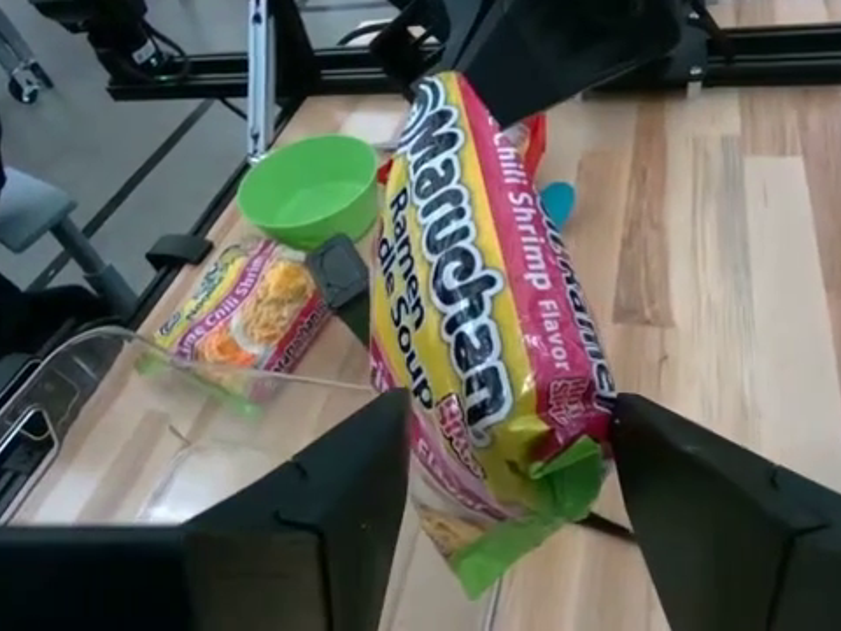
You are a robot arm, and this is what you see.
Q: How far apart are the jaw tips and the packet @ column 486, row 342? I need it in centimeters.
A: ~1.7 centimeters
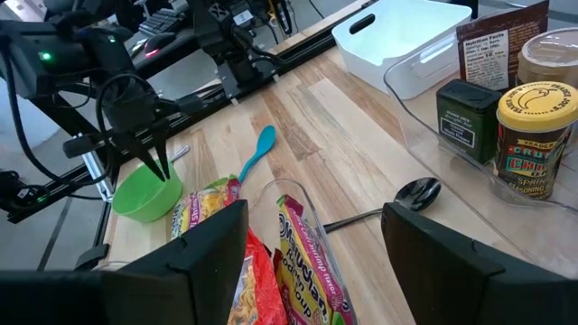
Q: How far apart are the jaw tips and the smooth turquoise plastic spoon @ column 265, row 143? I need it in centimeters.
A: ~41.1 centimeters
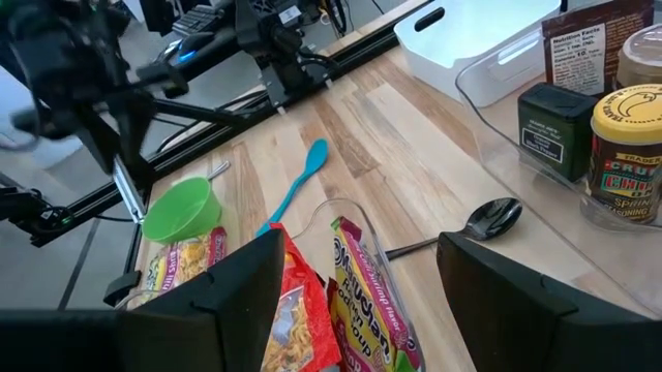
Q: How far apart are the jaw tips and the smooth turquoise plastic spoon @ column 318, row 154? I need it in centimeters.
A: ~41.6 centimeters
